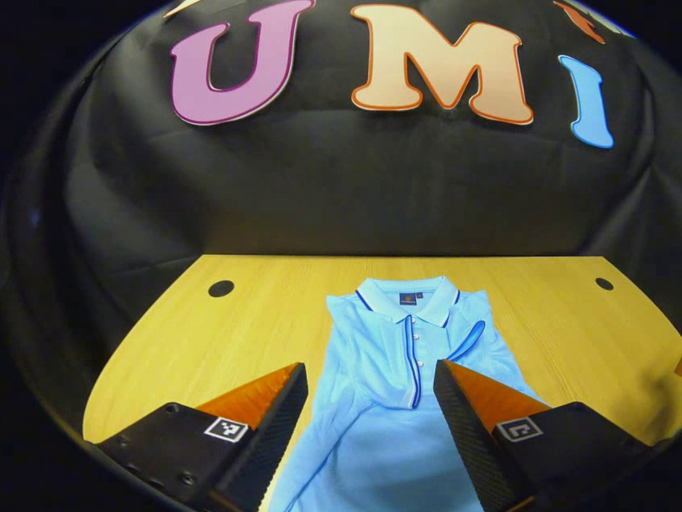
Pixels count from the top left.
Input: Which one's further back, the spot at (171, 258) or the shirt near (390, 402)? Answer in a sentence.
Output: Seen from the camera, of the spot at (171, 258) and the shirt near (390, 402) the further one is the spot at (171, 258).
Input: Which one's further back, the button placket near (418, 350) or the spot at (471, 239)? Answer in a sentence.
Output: Seen from the camera, of the button placket near (418, 350) and the spot at (471, 239) the further one is the spot at (471, 239).
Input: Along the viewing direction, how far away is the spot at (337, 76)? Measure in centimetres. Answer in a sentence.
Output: Looking through the camera, the spot at (337, 76) is about 31.3 centimetres away.
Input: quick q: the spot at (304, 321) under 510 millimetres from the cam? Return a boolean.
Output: true
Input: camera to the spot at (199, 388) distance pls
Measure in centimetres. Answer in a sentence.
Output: The z-distance from the camera to the spot at (199, 388) is 24.8 centimetres.
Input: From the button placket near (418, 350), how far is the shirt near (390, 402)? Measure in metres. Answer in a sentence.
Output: The segment joining the button placket near (418, 350) and the shirt near (390, 402) has a length of 0.092 metres.
